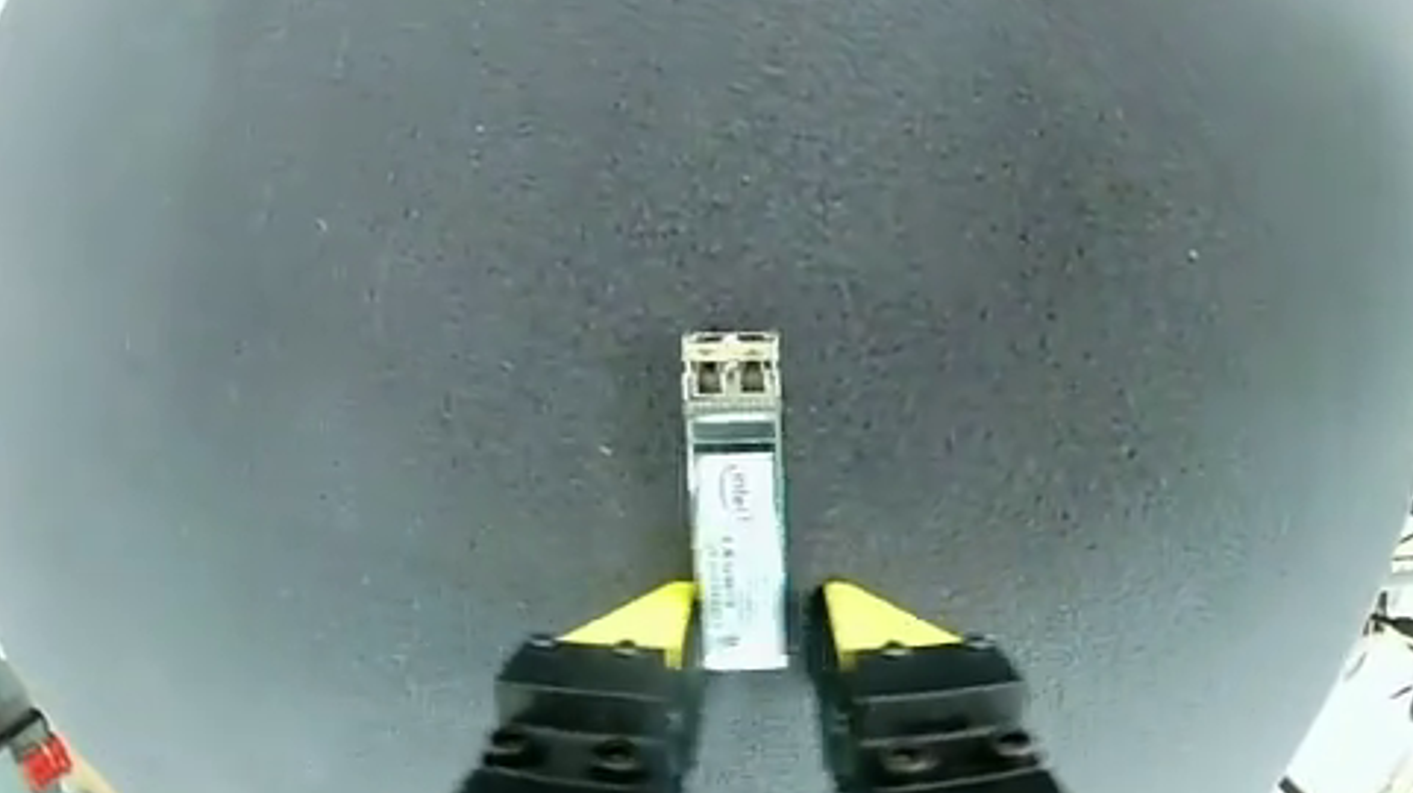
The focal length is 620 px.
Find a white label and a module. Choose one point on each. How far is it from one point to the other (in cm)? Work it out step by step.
White label: at (732, 497), depth ~ 9.3 cm
Module: at (732, 368), depth ~ 9.2 cm
Offset in the image plane ~ 2.0 cm
Depth offset = 9.3 - 9.2 = 0.1 cm
Total distance = sqrt(offset in the image plane**2 + depth offset**2) = sqrt(2.0**2 + 0.1**2) = 2.0 cm
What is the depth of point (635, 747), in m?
0.067
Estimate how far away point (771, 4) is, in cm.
9.2
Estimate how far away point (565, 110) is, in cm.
9.3
